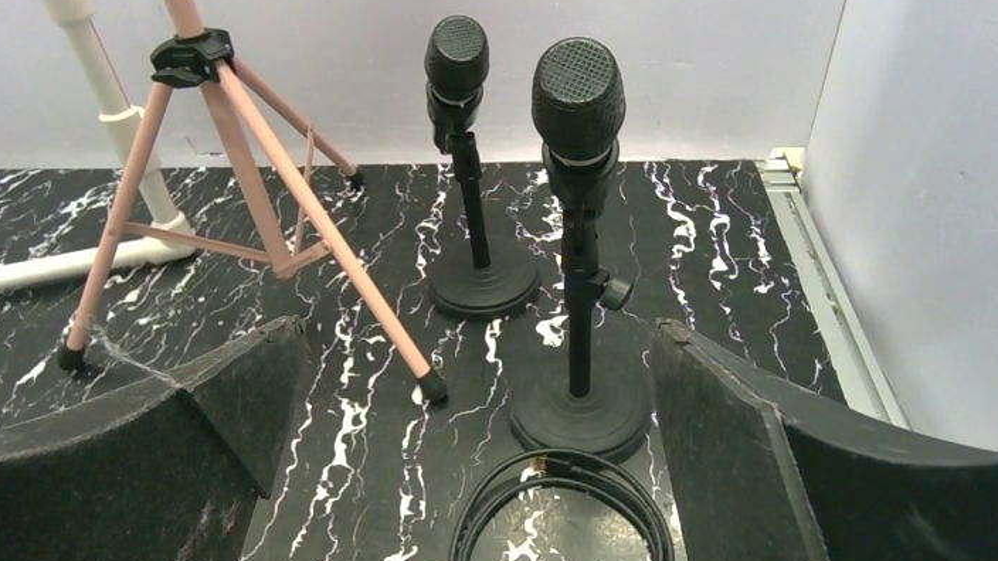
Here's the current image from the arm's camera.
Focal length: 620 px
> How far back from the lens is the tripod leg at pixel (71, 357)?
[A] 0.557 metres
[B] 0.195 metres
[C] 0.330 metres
[A] 0.557 metres
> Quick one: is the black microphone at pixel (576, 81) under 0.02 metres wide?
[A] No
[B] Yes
[A] No
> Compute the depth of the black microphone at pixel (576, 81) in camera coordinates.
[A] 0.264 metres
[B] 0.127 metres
[A] 0.264 metres
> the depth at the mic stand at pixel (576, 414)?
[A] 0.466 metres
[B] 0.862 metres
[A] 0.466 metres
